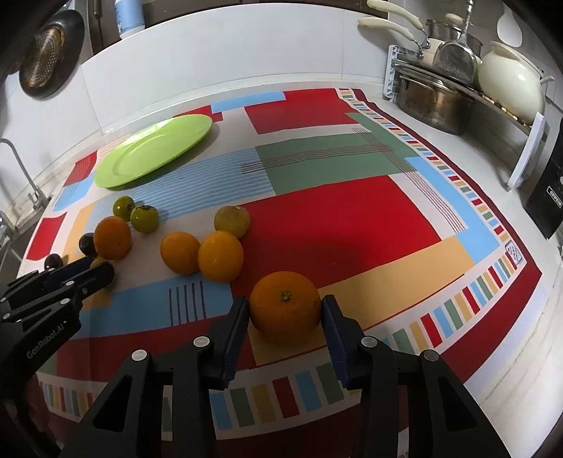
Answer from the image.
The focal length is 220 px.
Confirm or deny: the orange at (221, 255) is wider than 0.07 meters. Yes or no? No
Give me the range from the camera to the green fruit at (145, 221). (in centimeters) 17
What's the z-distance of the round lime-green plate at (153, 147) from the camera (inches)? 12
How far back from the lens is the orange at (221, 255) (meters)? 0.13
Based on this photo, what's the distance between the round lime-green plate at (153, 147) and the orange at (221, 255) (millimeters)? 300
